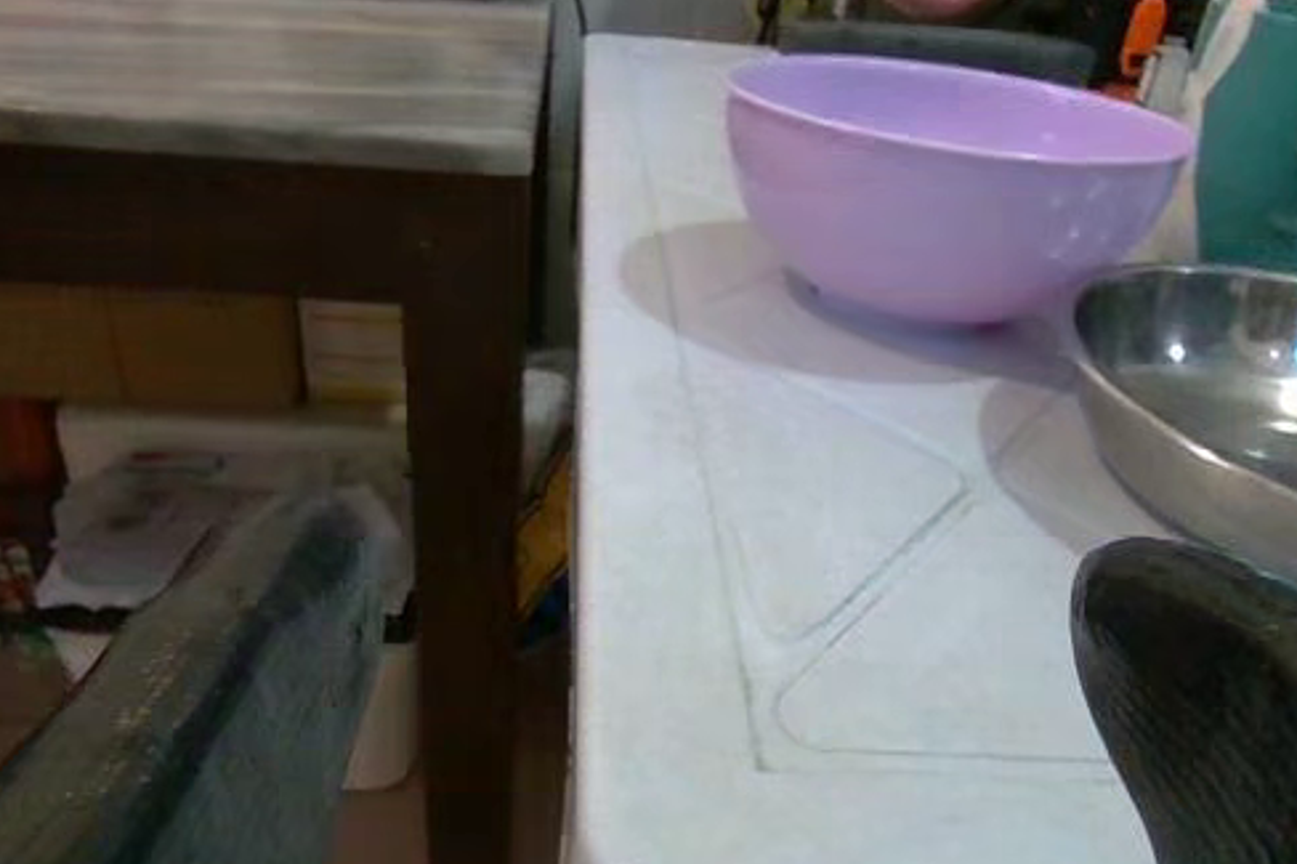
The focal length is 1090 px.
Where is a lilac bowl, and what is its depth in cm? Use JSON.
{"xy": [952, 176], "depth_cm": 27.5}
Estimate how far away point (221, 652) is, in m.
0.070
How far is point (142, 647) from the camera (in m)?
0.070
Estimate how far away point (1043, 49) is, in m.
0.678
